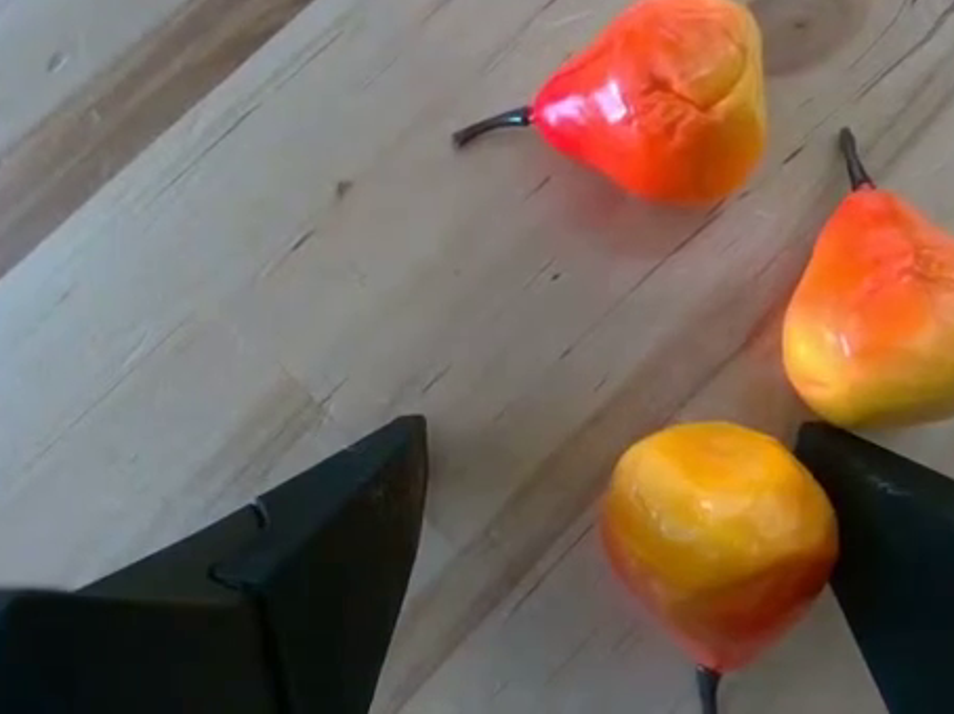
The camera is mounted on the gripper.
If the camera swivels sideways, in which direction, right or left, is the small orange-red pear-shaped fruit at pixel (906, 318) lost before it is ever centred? Left
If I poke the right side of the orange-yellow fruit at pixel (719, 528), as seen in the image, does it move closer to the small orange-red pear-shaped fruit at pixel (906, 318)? No
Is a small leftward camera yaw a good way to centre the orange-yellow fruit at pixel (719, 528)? No
